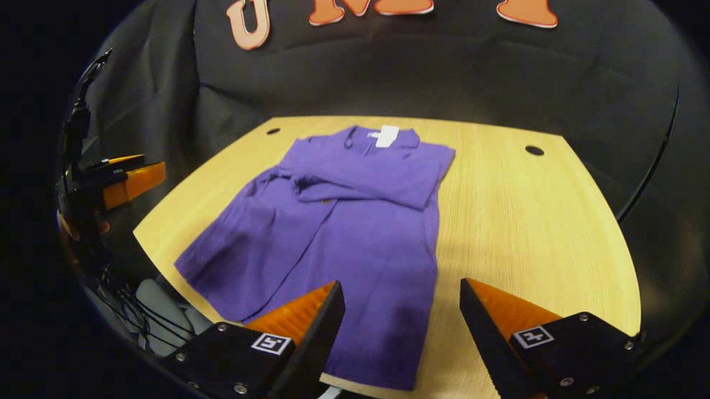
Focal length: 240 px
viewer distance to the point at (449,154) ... 0.482 meters
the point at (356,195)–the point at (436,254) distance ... 0.170 meters
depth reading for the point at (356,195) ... 0.386 meters
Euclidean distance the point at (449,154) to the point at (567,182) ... 0.288 meters
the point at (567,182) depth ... 0.341 meters
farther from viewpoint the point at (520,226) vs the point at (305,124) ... the point at (305,124)
